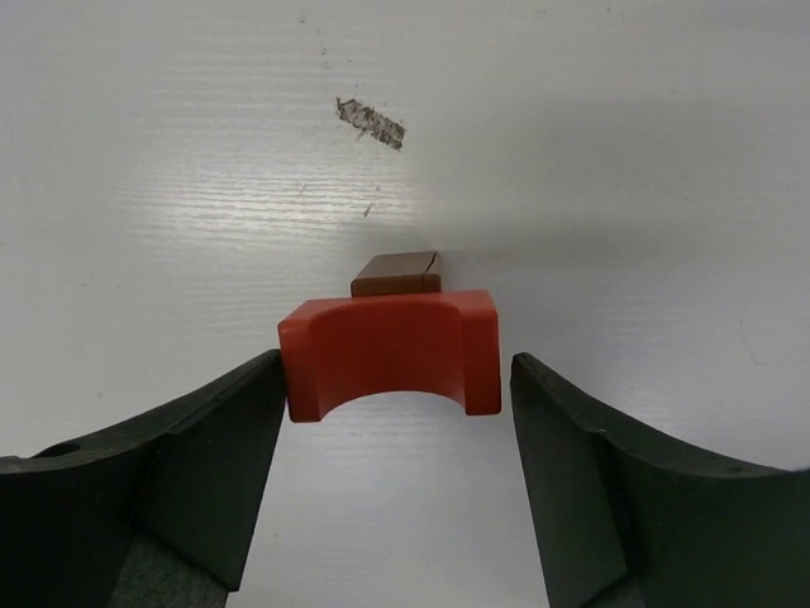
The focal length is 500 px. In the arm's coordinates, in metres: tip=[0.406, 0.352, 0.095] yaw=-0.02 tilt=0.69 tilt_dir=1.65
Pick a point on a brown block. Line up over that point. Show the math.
Brown block: at (395, 272)
Spot straight below the gripper: (396, 364)
Gap right in the picture ≈ -0.002 m
Gap up in the picture ≈ 0.025 m
Picture right, in the arm's axes = (cos(yaw), sin(yaw)) = (cos(-0.02), sin(-0.02)) = (1.000, -0.020)
Picture up, in the arm's axes = (-sin(yaw), cos(yaw)) = (0.020, 1.000)
Move = gap right × picture right + gap up × picture up = -0.002 × (1.000, -0.020) + 0.025 × (0.020, 1.000) = (-0.002, 0.025) m
Target = tip + move = (0.406, 0.352) + (-0.002, 0.025) = (0.404, 0.377) m
Length of the move = √((-0.002)² + 0.025²) = 0.025 m
Lined up already (within 0.02 m)? 0.025 ≥ 0.02, so no
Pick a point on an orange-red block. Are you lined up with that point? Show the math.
Orange-red block: at (349, 348)
Spot straight below the gripper: (396, 364)
Gap right in the picture ≈ -0.012 m
Gap up in the picture ≈ 0.006 m
Picture right, in the arm's axes = (cos(yaw), sin(yaw)) = (cos(-0.02), sin(-0.02)) = (1.000, -0.020)
Picture up, in the arm's axes = (-sin(yaw), cos(yaw)) = (0.020, 1.000)
Move = gap right × picture right + gap up × picture up = -0.012 × (1.000, -0.020) + 0.006 × (0.020, 1.000) = (-0.012, 0.006) m
Target = tip + move = (0.406, 0.352) + (-0.012, 0.006) = (0.394, 0.358) m
Length of the move = √((-0.012)² + 0.006²) = 0.013 m
Lined up (within 0.02 m)? 0.013 < 0.02, so yes
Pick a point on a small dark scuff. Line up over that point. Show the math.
Small dark scuff: at (352, 113)
Spot straight below the gripper: (396, 364)
Gap right in the picture ≈ -0.027 m
Gap up in the picture ≈ 0.084 m
Picture right, in the arm's axes = (cos(yaw), sin(yaw)) = (cos(-0.02), sin(-0.02)) = (1.000, -0.020)
Picture up, in the arm's axes = (-sin(yaw), cos(yaw)) = (0.020, 1.000)
Move = gap right × picture right + gap up × picture up = -0.027 × (1.000, -0.020) + 0.084 × (0.020, 1.000) = (-0.025, 0.085) m
Target = tip + move = (0.406, 0.352) + (-0.025, 0.085) = (0.381, 0.437) m
Length of the move = √((-0.025)² + 0.085²) = 0.089 m
Lined up already (within 0.02 m)? 0.089 ≥ 0.02, so no
